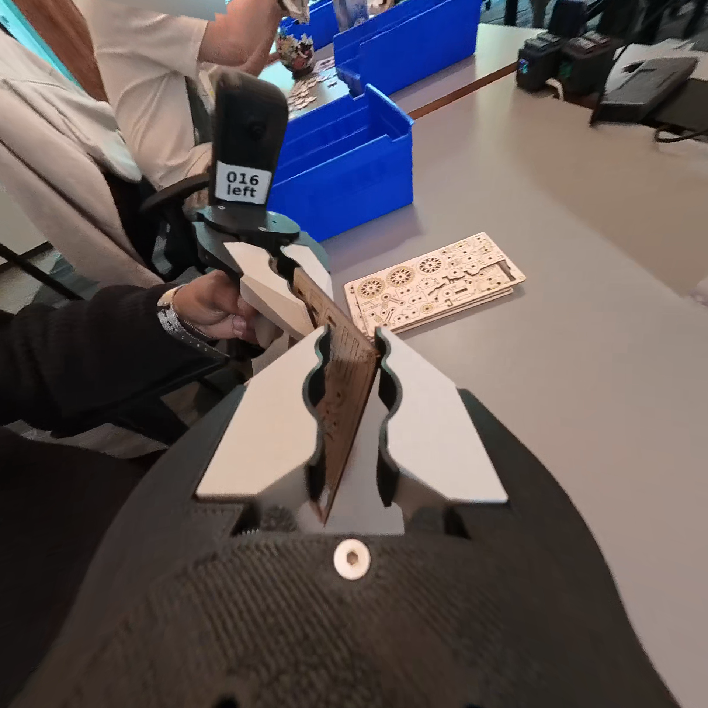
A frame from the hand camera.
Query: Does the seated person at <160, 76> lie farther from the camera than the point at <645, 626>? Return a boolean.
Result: True
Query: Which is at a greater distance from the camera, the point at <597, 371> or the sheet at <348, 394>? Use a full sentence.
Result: Of the point at <597, 371> and the sheet at <348, 394>, the one with the larger depth is the point at <597, 371>.
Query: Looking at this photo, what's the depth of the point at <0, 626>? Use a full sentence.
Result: Seen from the camera, the point at <0, 626> lies at a depth of 17.4 cm.
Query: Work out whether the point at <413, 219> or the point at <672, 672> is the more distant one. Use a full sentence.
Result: Of the point at <413, 219> and the point at <672, 672>, the more remote from the camera is the point at <413, 219>.
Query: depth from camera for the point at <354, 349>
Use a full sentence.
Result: In this image, the depth of the point at <354, 349> is roughly 14.0 cm.
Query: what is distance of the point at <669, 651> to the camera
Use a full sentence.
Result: The camera depth at the point at <669, 651> is 15.4 cm.
